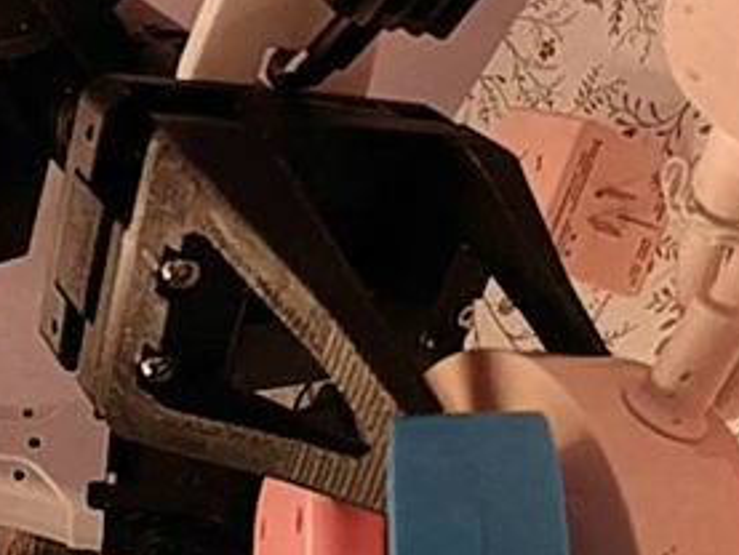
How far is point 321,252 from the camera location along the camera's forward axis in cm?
15.6

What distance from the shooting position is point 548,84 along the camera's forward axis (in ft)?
1.546

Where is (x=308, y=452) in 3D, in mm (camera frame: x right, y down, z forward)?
(-11, 31, 160)

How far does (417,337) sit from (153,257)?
0.072 m

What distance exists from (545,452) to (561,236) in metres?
0.265

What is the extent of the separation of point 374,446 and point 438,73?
0.442 metres

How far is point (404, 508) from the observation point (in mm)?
83

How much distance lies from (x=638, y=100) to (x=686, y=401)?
12.07 inches

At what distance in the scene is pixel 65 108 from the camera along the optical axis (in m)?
0.242

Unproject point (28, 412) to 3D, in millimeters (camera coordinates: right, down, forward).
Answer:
(-172, 67, 433)

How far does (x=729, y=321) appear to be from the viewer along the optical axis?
11.8cm

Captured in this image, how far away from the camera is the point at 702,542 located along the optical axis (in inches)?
4.30

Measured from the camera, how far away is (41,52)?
22.6 centimetres

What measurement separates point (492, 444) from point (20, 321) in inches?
22.45

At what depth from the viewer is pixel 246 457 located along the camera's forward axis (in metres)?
0.168

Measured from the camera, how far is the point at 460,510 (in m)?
0.083

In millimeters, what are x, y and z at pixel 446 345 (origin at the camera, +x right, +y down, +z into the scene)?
(19, 17, 221)
